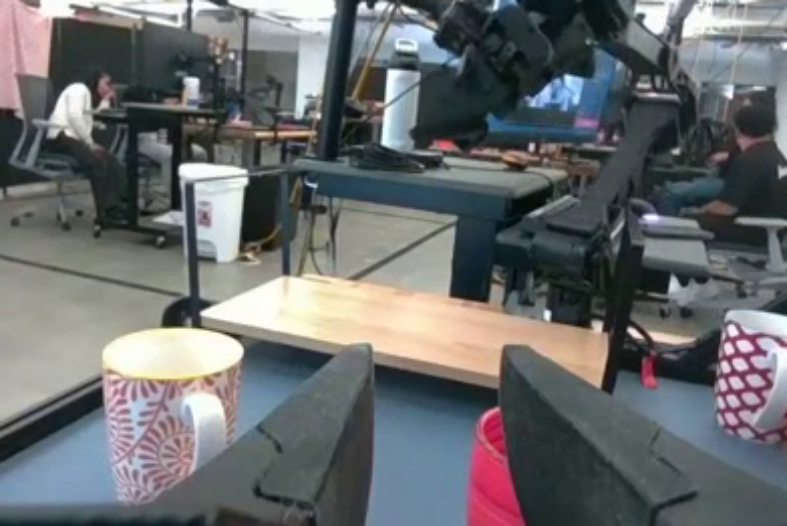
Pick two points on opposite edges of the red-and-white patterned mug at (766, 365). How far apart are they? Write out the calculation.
Real span ≈ 12.0 cm
Edges: (747, 440), (779, 315)
Span in the image = √((779 − 747)² + (440 − 315)²) = 129 px
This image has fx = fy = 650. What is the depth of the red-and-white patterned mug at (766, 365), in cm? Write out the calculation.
Depth = focal length × real span ÷ span in the image = 650 × 12.0 ÷ 129 = 60.5 cm
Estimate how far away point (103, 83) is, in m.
4.277
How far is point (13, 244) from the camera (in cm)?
438.2
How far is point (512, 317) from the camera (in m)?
0.734
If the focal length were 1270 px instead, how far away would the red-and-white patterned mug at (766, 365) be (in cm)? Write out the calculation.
Depth = focal length × real span ÷ span in the image = 1270 × 12.0 ÷ 129 = 118.1 cm
